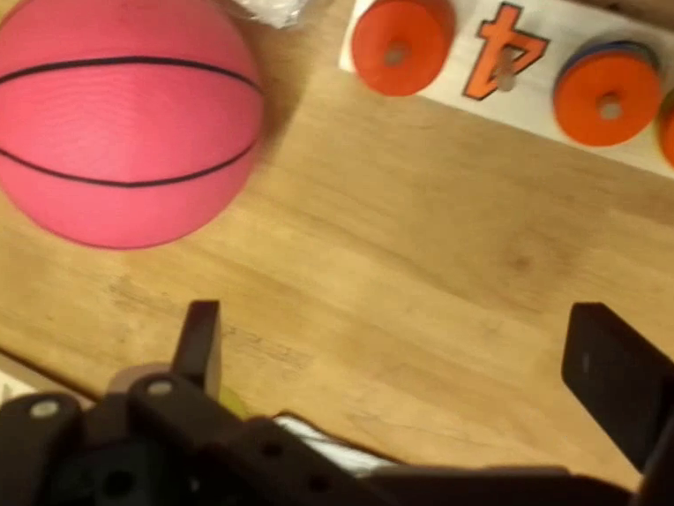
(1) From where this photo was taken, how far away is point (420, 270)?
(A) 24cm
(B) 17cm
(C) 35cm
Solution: C
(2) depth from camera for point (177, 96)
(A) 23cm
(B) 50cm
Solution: A
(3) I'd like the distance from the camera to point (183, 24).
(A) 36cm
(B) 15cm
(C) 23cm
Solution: C
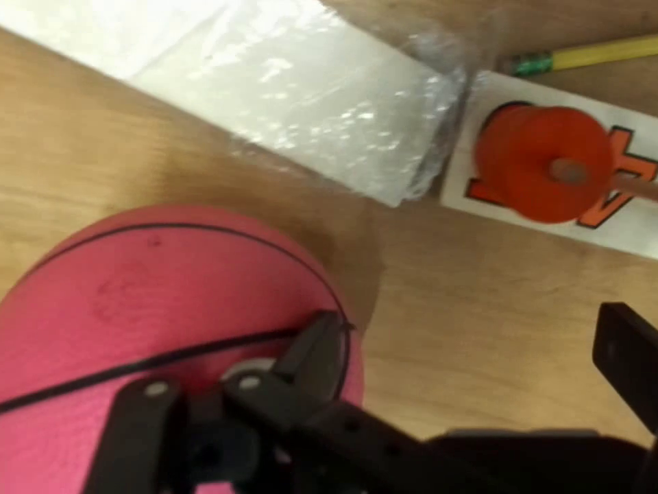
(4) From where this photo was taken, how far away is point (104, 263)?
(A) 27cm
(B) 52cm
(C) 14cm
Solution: C
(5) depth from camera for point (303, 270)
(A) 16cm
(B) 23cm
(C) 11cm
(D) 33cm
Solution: A
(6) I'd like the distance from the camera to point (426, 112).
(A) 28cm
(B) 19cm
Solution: B
